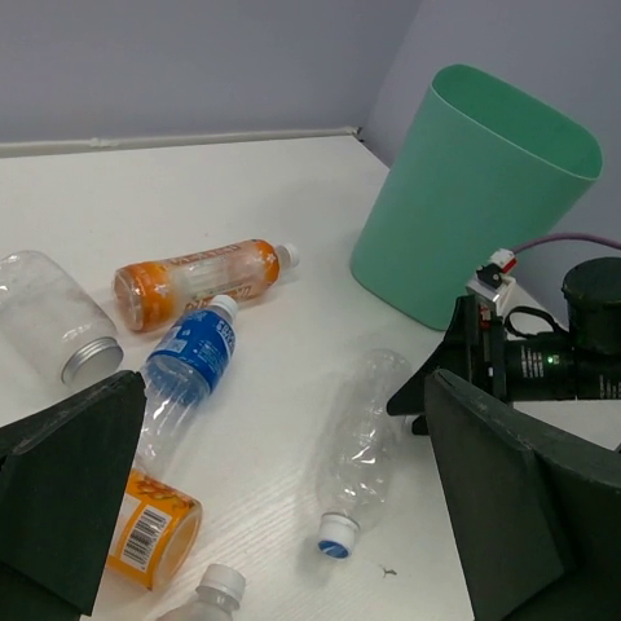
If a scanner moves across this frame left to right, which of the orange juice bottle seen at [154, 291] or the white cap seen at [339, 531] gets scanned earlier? The orange juice bottle
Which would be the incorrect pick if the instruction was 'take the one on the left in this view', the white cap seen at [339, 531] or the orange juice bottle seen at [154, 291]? The white cap
